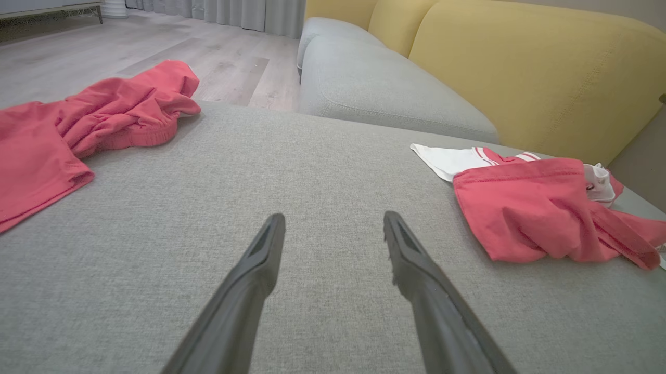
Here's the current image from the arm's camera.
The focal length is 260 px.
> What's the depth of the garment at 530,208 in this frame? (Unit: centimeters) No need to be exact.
22 cm
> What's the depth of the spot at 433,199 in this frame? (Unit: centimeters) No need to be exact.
28 cm
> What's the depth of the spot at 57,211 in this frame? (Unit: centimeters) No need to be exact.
19 cm
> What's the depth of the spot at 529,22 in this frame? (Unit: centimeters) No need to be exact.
74 cm
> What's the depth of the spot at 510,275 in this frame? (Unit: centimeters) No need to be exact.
22 cm
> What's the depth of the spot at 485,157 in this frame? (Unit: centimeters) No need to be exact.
39 cm
